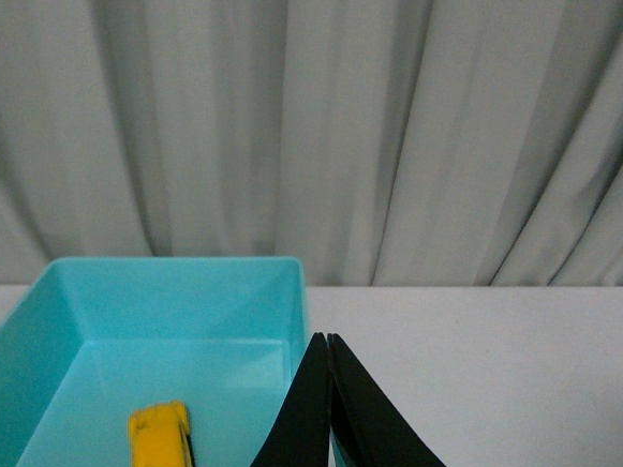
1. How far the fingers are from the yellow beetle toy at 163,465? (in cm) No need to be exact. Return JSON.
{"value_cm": 25}
